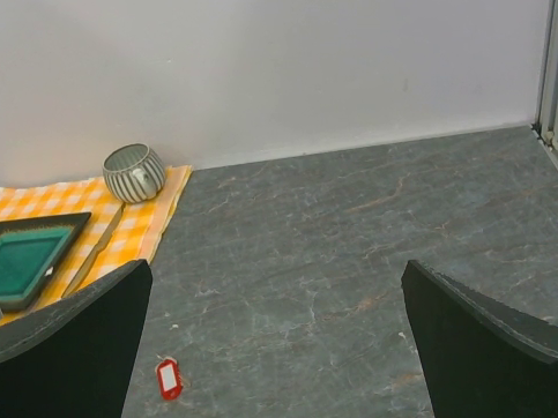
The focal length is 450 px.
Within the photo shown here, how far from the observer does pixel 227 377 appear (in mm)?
477

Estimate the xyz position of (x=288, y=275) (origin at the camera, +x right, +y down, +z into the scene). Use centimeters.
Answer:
(1.2, 8.4, 57.0)

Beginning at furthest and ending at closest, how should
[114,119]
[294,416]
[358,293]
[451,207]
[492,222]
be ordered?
[114,119] → [451,207] → [492,222] → [358,293] → [294,416]

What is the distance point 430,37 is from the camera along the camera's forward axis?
2.204 feet

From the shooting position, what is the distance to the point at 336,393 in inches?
17.13

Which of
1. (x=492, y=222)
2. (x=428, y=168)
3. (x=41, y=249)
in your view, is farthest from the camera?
(x=41, y=249)

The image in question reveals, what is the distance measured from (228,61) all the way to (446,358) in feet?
2.243

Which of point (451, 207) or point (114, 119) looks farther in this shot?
point (114, 119)

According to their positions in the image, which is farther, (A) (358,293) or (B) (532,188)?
(B) (532,188)

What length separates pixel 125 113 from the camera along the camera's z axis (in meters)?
0.806

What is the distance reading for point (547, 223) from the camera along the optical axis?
0.538 m

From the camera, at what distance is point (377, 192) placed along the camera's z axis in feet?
2.161

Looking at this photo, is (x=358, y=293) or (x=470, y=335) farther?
(x=358, y=293)

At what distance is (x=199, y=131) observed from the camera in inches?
31.99

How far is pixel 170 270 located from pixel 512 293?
1.403 ft

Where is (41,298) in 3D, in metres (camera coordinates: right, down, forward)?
(-0.337, 0.127, 0.637)

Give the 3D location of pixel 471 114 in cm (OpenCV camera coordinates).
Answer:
(31.8, -15.5, 74.0)

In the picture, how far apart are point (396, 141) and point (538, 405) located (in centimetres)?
71.1

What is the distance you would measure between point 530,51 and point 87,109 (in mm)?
737

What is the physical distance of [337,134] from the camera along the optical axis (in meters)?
0.788

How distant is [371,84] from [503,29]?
0.668 feet

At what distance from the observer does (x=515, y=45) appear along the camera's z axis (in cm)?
66.5

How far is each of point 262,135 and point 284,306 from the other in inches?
14.50
